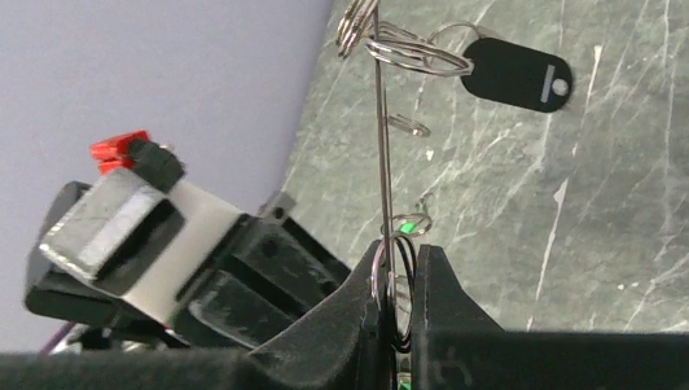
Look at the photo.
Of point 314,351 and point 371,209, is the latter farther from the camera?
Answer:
yes
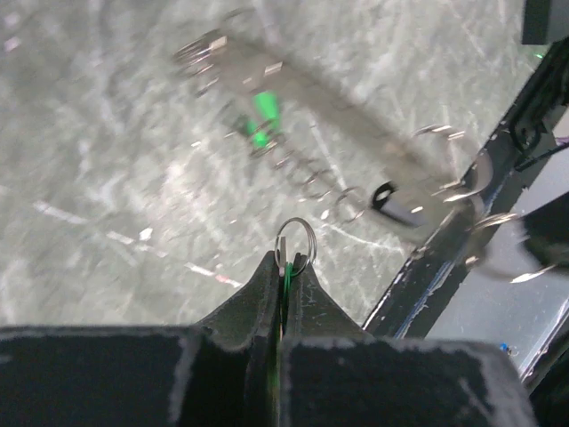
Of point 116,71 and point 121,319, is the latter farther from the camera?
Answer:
yes
